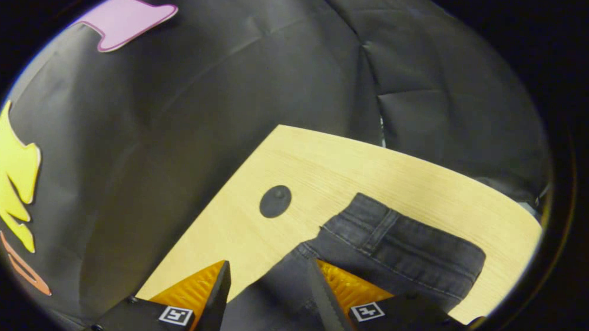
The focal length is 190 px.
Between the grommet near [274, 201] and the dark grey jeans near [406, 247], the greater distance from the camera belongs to the grommet.
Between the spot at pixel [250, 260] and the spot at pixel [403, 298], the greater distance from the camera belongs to the spot at pixel [250, 260].
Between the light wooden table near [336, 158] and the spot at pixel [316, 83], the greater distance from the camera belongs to the spot at pixel [316, 83].
